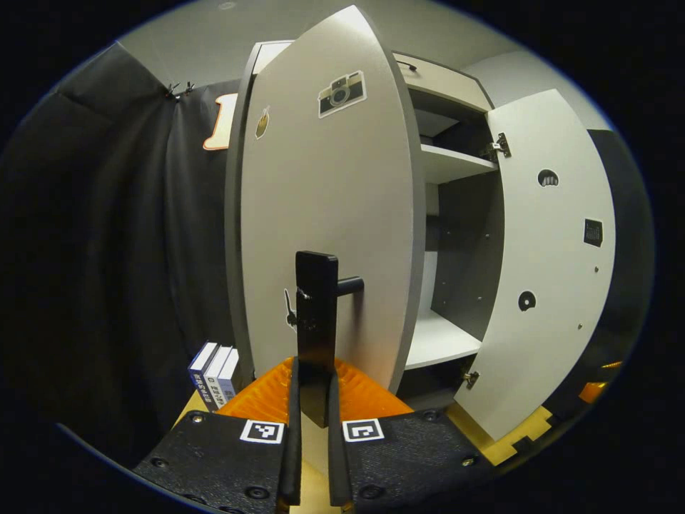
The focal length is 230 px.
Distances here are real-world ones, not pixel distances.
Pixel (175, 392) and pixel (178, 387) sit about 1.5 cm from each other.
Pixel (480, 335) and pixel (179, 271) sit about 45.6 cm from each other.
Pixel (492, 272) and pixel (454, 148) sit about 17.5 cm from each other.
